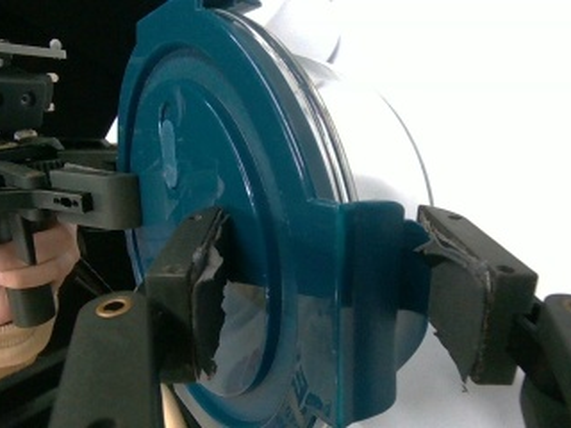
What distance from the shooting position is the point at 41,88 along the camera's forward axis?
23.2cm

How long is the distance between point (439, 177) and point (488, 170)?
0.02 m

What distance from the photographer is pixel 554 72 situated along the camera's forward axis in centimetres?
15.7

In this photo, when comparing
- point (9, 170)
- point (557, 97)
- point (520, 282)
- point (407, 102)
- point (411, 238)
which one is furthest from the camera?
point (407, 102)

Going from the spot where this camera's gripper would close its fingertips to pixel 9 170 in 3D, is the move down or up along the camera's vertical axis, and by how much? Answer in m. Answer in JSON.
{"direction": "up", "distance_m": 0.026}

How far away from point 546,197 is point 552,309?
0.329 feet

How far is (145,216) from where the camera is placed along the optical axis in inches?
7.20

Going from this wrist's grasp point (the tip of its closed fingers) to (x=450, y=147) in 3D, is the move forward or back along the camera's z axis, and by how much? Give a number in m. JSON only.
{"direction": "forward", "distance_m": 0.065}

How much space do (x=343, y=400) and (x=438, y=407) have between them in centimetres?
9.3

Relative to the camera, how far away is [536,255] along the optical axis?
5.53 inches

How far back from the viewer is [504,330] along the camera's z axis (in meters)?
0.07

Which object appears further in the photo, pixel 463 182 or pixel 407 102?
pixel 407 102

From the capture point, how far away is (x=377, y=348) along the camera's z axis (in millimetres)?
79

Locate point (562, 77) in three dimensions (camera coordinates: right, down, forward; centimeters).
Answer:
(11.1, -5.5, 15.4)

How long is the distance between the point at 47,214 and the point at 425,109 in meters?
0.19

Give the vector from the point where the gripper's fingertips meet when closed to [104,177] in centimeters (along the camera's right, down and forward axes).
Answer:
(-8.5, -2.2, 5.1)

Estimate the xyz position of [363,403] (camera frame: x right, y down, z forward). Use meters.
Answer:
(0.016, 0.039, 0.080)

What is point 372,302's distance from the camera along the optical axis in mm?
76

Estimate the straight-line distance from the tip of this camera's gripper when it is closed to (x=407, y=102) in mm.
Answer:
124

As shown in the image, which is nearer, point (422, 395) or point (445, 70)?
point (422, 395)

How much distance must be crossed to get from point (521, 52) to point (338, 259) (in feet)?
0.52

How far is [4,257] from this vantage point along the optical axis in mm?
215

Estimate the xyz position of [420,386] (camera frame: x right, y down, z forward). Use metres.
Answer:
(0.054, 0.069, 0.155)

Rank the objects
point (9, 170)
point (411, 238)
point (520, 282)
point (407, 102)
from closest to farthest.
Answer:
1. point (520, 282)
2. point (411, 238)
3. point (9, 170)
4. point (407, 102)

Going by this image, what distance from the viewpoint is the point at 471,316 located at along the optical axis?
7.0cm

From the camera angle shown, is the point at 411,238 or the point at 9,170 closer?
the point at 411,238

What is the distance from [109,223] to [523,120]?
0.18 metres
